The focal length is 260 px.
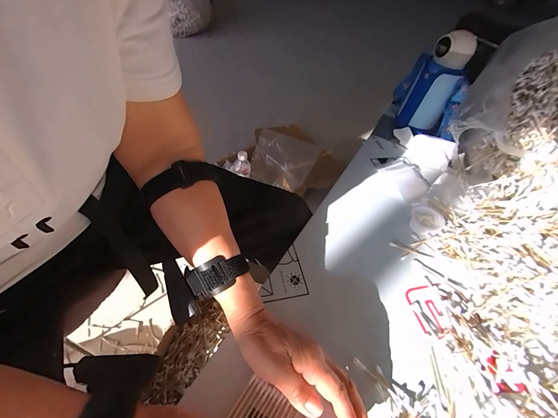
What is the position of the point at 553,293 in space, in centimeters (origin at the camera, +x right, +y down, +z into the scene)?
(37.4, 11.5, 36.0)

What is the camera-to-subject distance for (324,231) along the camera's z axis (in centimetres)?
43.6

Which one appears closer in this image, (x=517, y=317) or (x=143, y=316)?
(x=517, y=317)

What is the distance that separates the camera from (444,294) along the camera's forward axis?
1.253 ft

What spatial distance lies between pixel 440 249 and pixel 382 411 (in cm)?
25.4

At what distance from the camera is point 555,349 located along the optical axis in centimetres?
33.8

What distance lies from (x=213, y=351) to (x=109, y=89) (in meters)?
0.601

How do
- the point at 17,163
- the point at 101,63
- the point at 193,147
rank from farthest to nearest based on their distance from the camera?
the point at 193,147 > the point at 101,63 > the point at 17,163

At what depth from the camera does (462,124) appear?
0.508 m

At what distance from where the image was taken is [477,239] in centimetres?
42.9

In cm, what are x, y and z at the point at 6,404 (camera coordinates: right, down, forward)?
(-18.3, 13.1, 17.6)

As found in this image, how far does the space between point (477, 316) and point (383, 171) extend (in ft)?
0.946

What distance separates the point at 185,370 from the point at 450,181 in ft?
2.281

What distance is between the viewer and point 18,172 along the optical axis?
0.154 metres

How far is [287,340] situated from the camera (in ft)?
0.817

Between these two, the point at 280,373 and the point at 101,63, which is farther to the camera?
the point at 280,373

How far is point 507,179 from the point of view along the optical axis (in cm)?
50.8

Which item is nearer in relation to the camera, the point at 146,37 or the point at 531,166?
the point at 146,37

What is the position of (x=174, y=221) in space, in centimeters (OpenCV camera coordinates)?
(-10.9, 1.3, 27.5)

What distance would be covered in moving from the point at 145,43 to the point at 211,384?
0.347m

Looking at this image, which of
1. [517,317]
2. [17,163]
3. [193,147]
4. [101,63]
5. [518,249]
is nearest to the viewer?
[17,163]

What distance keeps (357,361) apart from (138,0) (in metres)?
0.395

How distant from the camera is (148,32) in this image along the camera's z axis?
0.195m
